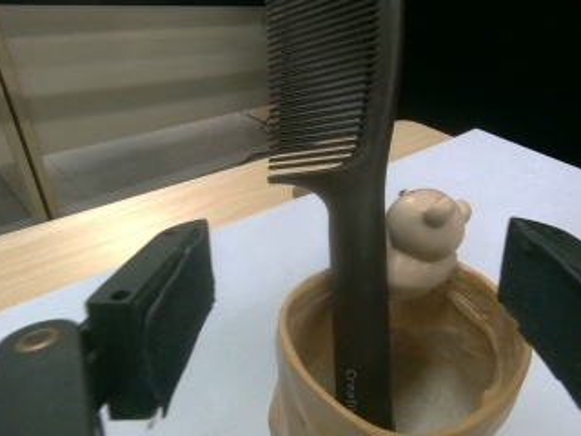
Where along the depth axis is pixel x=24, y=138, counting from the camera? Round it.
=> ~116 cm
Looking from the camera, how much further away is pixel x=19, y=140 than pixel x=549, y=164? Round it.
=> ~75 cm
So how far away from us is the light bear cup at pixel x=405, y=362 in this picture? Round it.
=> ~16 cm
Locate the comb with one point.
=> x=345, y=182
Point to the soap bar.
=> not in view
